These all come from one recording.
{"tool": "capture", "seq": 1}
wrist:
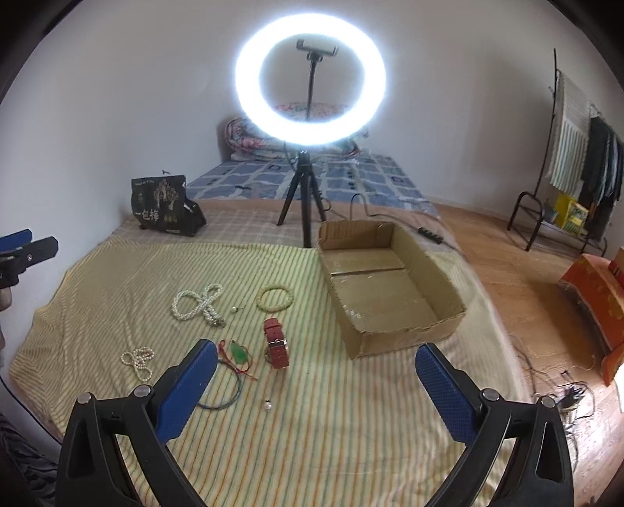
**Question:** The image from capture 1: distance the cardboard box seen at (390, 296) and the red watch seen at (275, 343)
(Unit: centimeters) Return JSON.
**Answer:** {"result_cm": 21.6}

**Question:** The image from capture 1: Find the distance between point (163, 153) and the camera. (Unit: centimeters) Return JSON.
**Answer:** {"result_cm": 70.4}

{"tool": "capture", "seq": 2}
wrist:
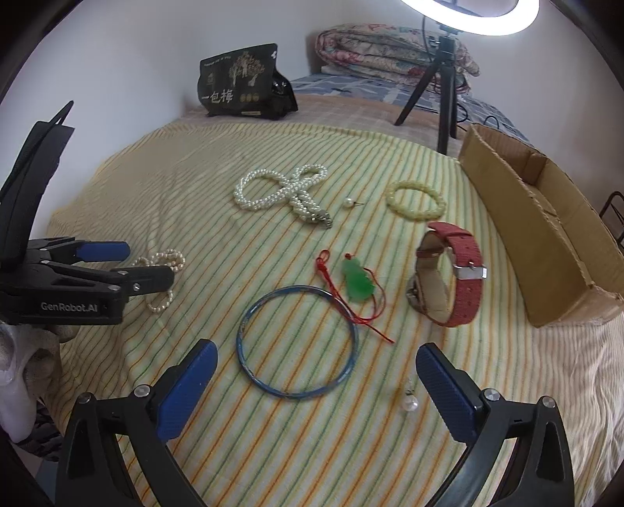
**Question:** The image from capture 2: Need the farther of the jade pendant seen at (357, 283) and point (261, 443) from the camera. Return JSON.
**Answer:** {"result": "jade pendant seen at (357, 283)"}

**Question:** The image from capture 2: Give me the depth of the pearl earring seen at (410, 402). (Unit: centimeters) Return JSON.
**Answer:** {"result_cm": 10.7}

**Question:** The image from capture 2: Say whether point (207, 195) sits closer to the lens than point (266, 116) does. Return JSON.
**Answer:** {"result": true}

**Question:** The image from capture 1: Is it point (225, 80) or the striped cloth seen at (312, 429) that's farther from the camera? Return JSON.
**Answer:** {"result": "point (225, 80)"}

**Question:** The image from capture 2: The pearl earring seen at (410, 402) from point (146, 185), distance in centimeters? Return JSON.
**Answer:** {"result_cm": 36.6}

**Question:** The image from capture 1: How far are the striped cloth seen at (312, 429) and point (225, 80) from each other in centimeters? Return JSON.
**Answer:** {"result_cm": 151.9}

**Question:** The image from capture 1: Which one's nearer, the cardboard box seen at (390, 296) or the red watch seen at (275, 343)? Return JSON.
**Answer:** {"result": "red watch"}

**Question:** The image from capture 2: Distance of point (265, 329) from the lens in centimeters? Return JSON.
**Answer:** {"result_cm": 13.8}

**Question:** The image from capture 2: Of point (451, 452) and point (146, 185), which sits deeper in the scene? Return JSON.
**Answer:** {"result": "point (146, 185)"}

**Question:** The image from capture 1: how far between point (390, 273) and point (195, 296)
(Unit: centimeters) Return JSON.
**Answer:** {"result_cm": 34.5}

